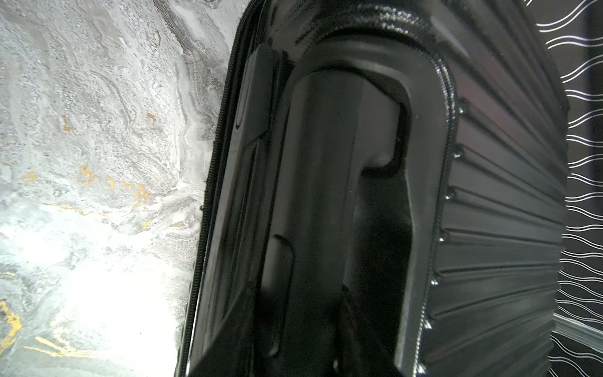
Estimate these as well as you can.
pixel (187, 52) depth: 23 cm
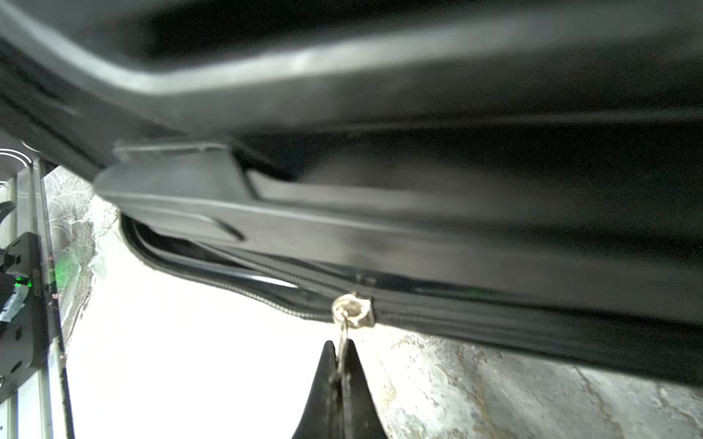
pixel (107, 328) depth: 23 cm
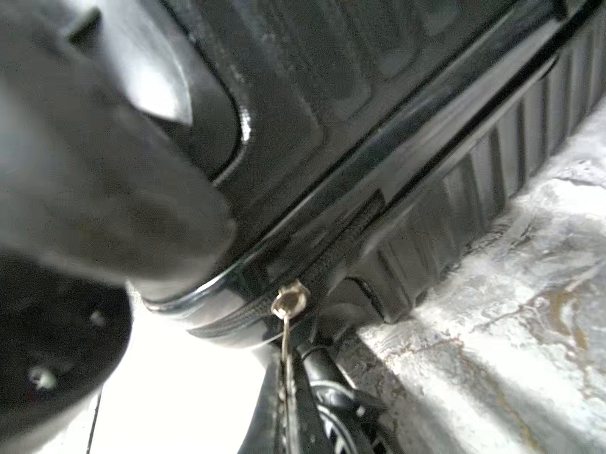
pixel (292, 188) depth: 9 cm
